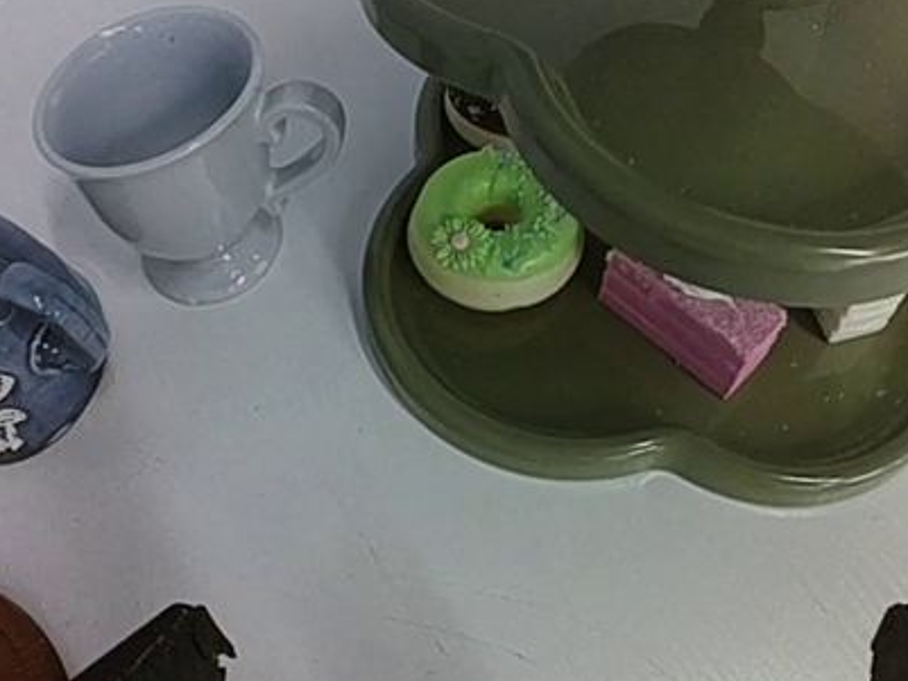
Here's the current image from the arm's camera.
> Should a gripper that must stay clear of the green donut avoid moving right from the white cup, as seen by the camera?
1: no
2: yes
2
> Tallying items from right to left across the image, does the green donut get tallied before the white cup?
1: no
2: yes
2
